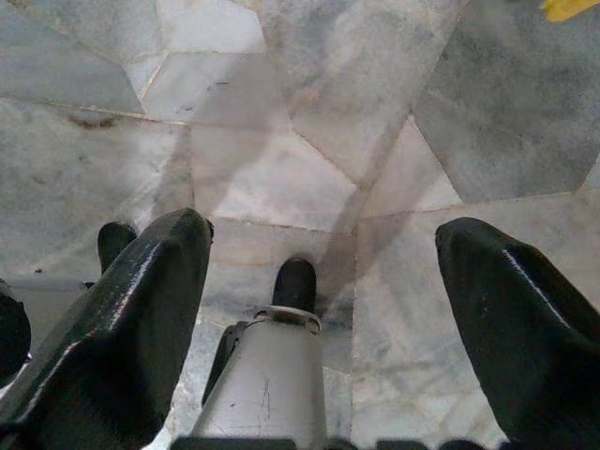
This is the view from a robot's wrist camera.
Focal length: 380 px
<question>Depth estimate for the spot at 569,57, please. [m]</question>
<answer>0.664 m</answer>
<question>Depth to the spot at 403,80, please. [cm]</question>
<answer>66.1 cm</answer>
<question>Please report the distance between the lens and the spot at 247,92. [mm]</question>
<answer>660 mm</answer>
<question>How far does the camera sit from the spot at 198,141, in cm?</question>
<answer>66.0 cm</answer>
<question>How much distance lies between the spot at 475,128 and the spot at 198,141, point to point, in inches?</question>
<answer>19.2 in</answer>
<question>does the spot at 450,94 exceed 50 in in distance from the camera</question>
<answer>No</answer>
